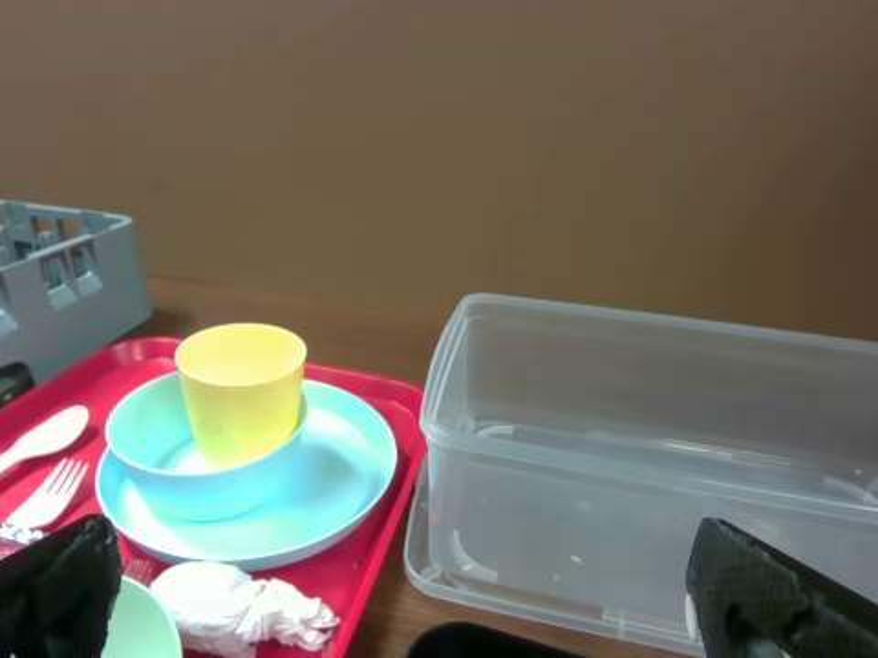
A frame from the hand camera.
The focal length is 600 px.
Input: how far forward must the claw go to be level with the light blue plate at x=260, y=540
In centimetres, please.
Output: 18.2 centimetres
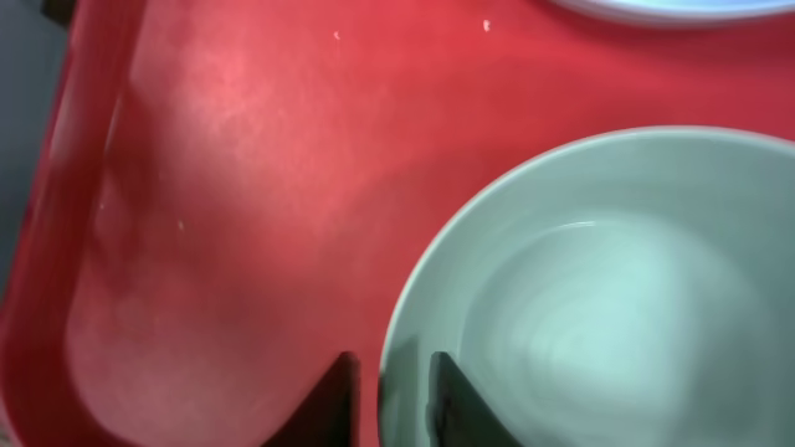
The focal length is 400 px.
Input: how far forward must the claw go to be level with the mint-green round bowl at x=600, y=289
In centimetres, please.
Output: 2.8 centimetres
